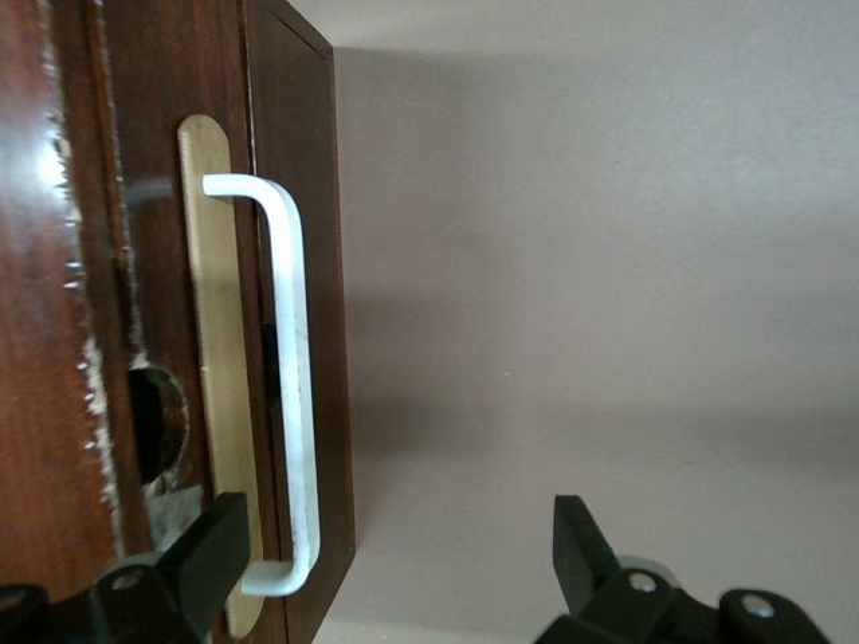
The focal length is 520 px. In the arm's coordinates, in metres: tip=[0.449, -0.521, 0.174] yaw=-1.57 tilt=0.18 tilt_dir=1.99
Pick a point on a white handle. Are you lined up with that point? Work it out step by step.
White handle: pixel (266, 577)
Going straight down, the gripper lands at: (463, 377)
Gap right in the image ≈ -0.065 m
Gap up in the image ≈ -0.047 m
Image right, in the arm's axes = (cos(yaw), sin(yaw)) = (cos(-1.57), sin(-1.57)) = (0.001, -1.000)
Image up, in the arm's axes = (-sin(yaw), cos(yaw)) = (1.000, 0.001)
Move = gap right × image right + gap up × image up = -0.065 × (0.001, -1.000) + (-0.047) × (1.000, 0.001) = (-0.047, 0.065) m
New position = tip + move = (0.449, -0.521) + (-0.047, 0.065) = (0.402, -0.456) m
Distance to move = √((-0.047)² + 0.065²) = 0.080 m
Lined up (within 0.02 m)? 0.080 ≥ 0.02, so no
